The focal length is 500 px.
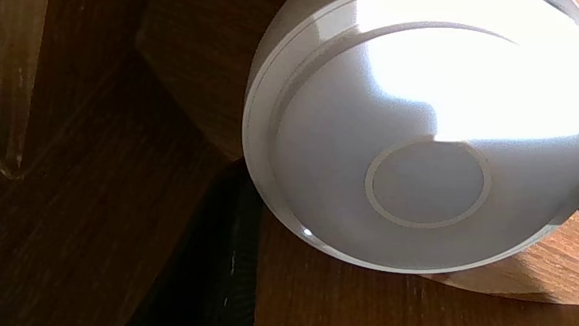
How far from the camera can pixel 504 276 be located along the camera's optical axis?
203 millimetres

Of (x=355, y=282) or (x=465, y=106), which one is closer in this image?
(x=465, y=106)

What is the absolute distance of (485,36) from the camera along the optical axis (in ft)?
0.254

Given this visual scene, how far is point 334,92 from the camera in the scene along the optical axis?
0.087 m

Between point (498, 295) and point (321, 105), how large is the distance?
0.166 m

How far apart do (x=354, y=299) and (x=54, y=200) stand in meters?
0.111

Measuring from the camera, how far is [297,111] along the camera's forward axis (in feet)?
0.297

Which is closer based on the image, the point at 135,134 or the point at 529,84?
the point at 529,84

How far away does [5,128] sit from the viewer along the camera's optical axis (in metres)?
0.103

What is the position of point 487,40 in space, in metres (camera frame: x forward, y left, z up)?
(0.078, -0.032, 0.020)

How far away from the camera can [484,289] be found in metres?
0.209

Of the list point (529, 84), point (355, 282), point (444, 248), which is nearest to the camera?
point (529, 84)

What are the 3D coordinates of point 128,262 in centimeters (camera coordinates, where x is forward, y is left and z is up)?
(13.3, 4.0, -2.5)

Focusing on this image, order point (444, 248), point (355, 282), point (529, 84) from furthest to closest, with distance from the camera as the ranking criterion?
point (355, 282) > point (444, 248) > point (529, 84)

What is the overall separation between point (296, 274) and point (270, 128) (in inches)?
3.77

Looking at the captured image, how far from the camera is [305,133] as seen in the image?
0.093 metres

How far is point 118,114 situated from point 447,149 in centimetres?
9.6

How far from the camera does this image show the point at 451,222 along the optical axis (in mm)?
100

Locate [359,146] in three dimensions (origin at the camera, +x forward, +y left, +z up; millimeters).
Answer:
(92, -13, 3)

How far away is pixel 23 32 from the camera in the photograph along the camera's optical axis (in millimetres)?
88

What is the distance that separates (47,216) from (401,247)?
0.078 m

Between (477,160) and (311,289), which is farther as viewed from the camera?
(311,289)

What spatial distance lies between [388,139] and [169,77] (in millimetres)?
98
